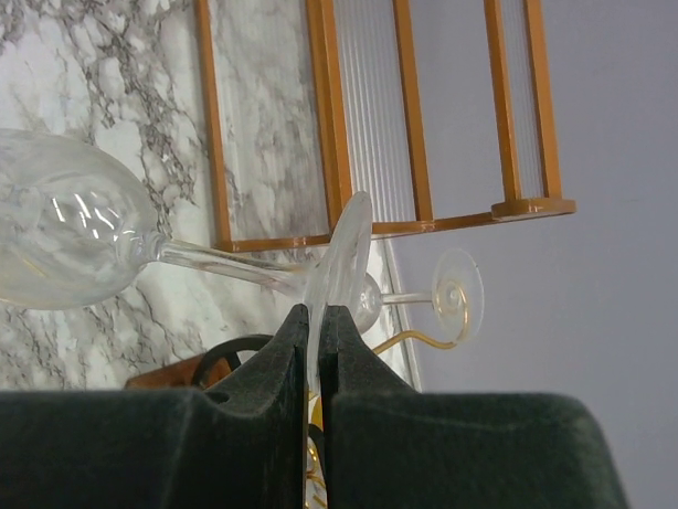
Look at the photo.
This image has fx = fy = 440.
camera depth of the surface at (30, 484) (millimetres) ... 30
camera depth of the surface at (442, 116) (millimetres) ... 596
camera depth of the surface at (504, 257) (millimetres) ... 586
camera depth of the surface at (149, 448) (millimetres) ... 31
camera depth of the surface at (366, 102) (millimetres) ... 438
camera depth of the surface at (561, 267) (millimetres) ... 540
